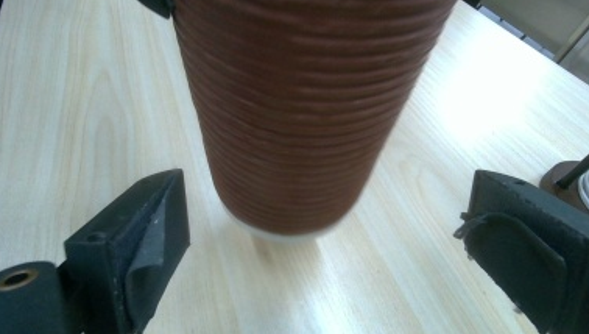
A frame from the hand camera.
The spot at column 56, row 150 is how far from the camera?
18.1 centimeters
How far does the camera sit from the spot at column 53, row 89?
21.2 centimeters
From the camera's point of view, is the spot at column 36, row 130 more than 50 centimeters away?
no
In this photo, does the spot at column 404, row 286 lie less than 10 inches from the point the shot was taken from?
yes
